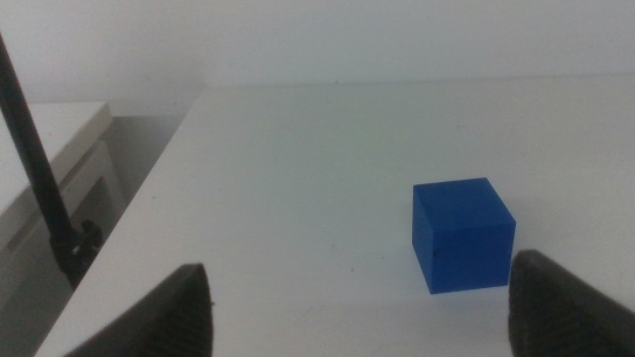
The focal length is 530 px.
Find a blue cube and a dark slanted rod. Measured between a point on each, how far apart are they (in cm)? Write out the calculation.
Blue cube: pixel (463, 233), depth ≈ 30.7 cm
Dark slanted rod: pixel (26, 148), depth ≈ 43.7 cm
Gap in the image plane ≈ 33.8 cm
Depth gap = 43.7 - 30.7 = 13.0 cm
Total distance = √(gap in the image plane² + depth gap²) = √(33.8² + 13.0²) = 36.2 cm
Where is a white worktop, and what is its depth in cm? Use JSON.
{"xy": [325, 138], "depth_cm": 52.6}
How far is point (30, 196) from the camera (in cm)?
47.2
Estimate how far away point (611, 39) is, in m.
0.607
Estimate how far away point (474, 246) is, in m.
0.313
